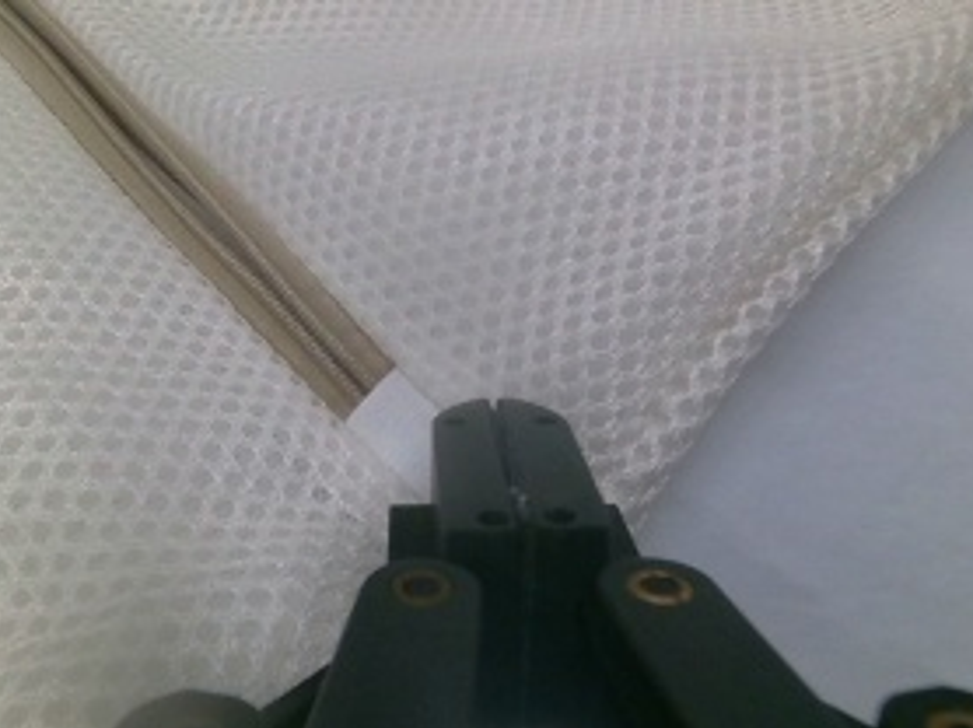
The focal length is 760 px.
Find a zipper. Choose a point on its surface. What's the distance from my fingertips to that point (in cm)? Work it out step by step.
Where the fingertips would meet: at (486, 463), depth ≈ 11.2 cm
Zipper: at (208, 222), depth ≈ 12.7 cm
Forward = object depth − fingertip depth = 12.7 − 11.2 = 1.5 cm
Right of the fingertips ≈ -4.5 cm
Down from the fingertips ≈ -3.9 cm
Total distance = √(forward² + right² + down²) = √(1.5² + (-4.5)² + (-3.9)²) = 6.1 cm
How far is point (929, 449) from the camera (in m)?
0.123
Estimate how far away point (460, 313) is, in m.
0.103
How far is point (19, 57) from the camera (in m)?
0.164
